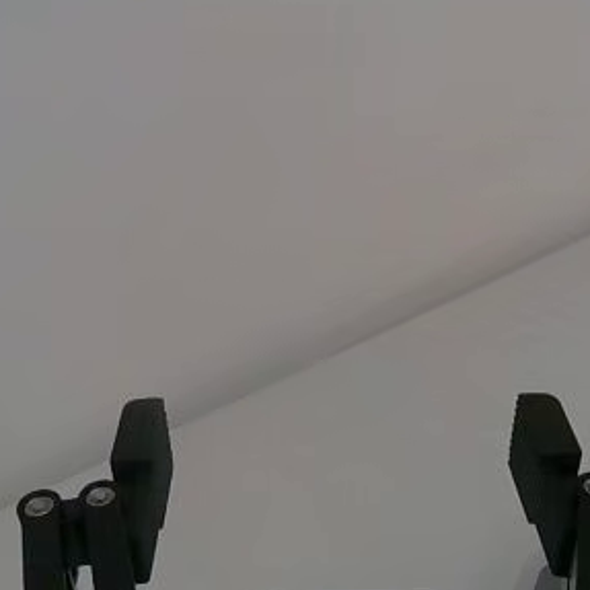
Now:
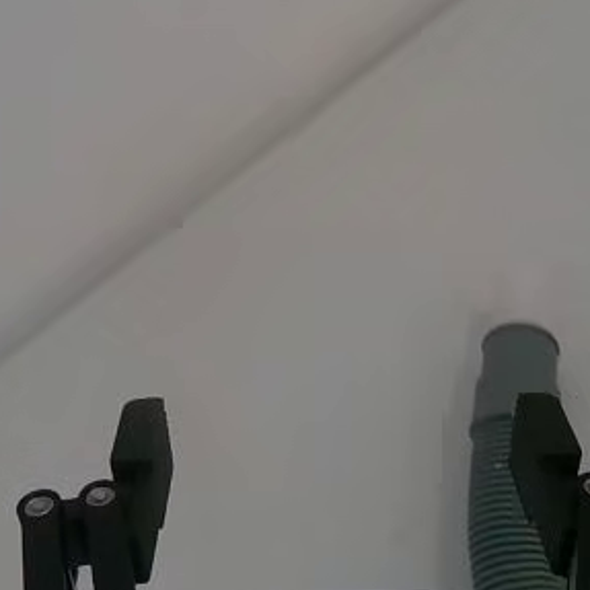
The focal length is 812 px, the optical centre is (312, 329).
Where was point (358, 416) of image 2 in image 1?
[418, 579]
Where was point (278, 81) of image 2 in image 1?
[423, 268]
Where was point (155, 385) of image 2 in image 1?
[237, 506]
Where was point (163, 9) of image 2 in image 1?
[331, 186]
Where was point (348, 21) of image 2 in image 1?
[500, 229]
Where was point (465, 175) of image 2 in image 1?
[578, 381]
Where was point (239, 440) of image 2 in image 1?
[298, 574]
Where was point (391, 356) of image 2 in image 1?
[464, 531]
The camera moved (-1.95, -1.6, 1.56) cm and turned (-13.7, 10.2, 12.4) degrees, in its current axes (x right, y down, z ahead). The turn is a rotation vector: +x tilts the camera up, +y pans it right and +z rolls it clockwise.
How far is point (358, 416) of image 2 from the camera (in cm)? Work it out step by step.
In image 1: (418, 579)
Lens distortion: small
Without the rotation = (418, 579) rotated by (13.7, -10.2, -12.4) degrees = (300, 365)
Parallax in x = 300 − 358 = -58 px
Pixels from centre = 300 − 312 = -12 px
Depth = (focal length × move right − pixels from centre × move ahead) / parallax = (812 × (-1.95) − (-12) × 1.56) / (-58) = (-1583.4 − (-18.72)) / (-58) = -1564.68 / (-58) = 27.0 cm
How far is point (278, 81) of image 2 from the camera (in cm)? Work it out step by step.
In image 1: (423, 268)
Lens distortion: small
Without the rotation = (423, 268) rotated by (13.7, -10.2, -12.4) degrees = (242, 59)
Parallax in x = 242 − 278 = -36 px
Pixels from centre = 242 − 312 = -70 px
Depth = (focal length × move right − pixels from centre × move ahead) / parallax = (812 × (-1.95) − (-70) × 1.56) / (-36) = (-1583.4 − (-109.2)) / (-36) = -1474.2 / (-36) = 41.0 cm
